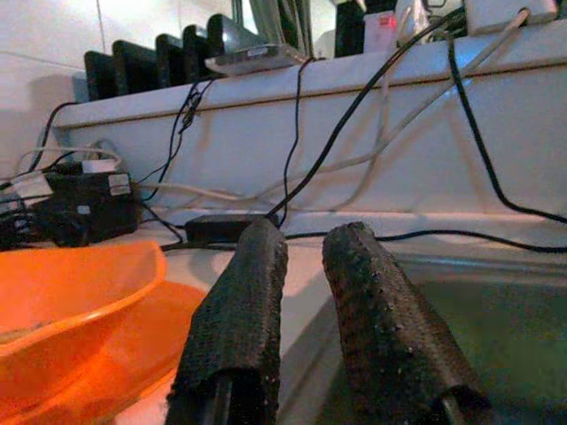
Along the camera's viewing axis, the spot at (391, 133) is 418 millimeters out.
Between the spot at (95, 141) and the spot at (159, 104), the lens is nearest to the spot at (159, 104).
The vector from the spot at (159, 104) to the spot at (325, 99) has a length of 288 millimeters.
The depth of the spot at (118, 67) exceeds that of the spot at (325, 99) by 209 millimeters.
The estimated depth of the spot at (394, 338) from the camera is 60 millimeters.
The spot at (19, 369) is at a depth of 145 millimeters.
